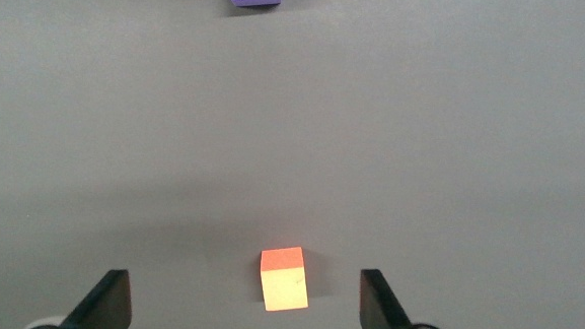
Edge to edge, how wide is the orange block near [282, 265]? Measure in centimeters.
5.9 cm

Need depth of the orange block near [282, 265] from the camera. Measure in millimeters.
555 mm

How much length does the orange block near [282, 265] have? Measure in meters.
0.085 m

